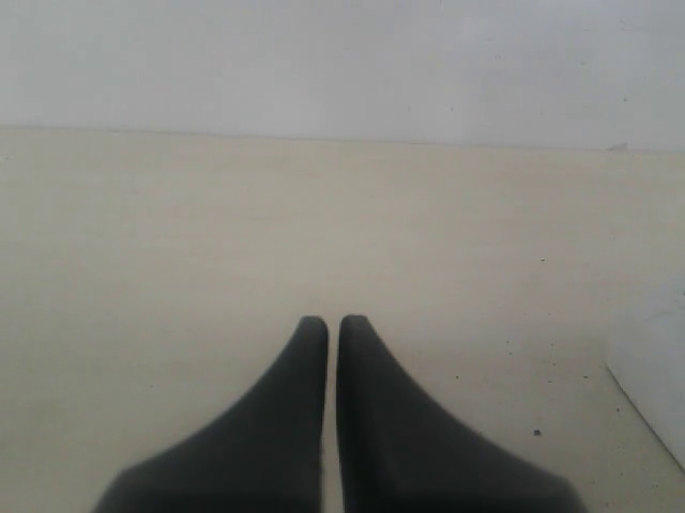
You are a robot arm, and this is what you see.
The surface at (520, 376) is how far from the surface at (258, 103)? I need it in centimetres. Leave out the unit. 44.3
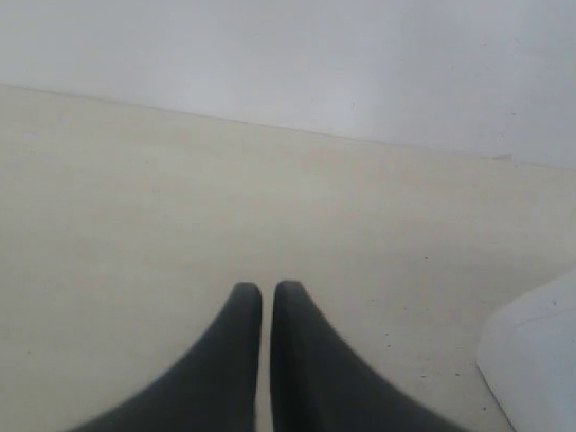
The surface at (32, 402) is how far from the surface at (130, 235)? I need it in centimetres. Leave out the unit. 16.7
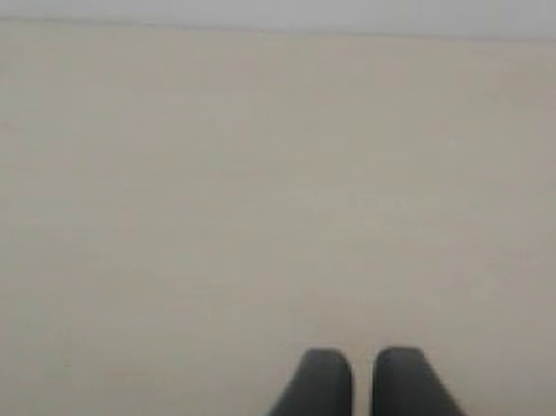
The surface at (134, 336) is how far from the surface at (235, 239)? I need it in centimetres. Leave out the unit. 7.9
